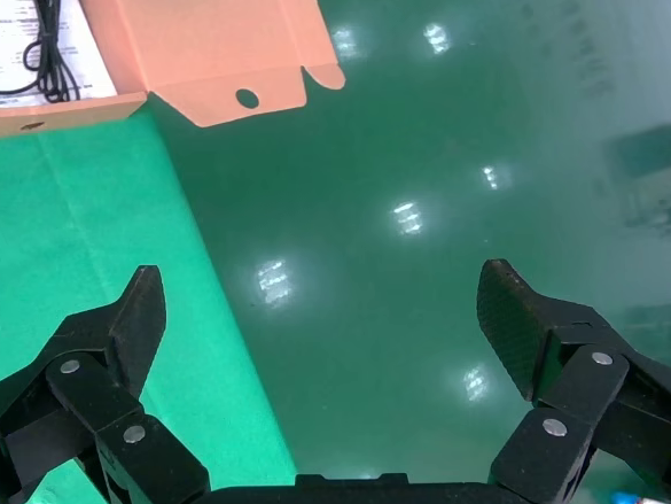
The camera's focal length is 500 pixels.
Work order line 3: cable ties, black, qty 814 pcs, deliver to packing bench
> In this picture, how far from the camera is the surface at (497, 211)? Round it. Spell it out.
Seventy-nine centimetres.
> Work out how far the box @ (5, 117) is from the camera's viewpoint. Round it. Spell it out.
Thirty-four centimetres.
> Depth to the surface at (383, 71), please. Round it. Spell it out.
Sixty-five centimetres.
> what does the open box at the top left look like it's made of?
It looks like it's made of cardboard.
> Distance from camera: which is greater, the surface at (286, 264) or the surface at (420, 451)?
The surface at (420, 451).
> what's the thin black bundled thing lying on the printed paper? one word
Cable
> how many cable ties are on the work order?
The work order lists 814 pcs of black cable ties.
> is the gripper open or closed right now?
Open, jaws wide apart
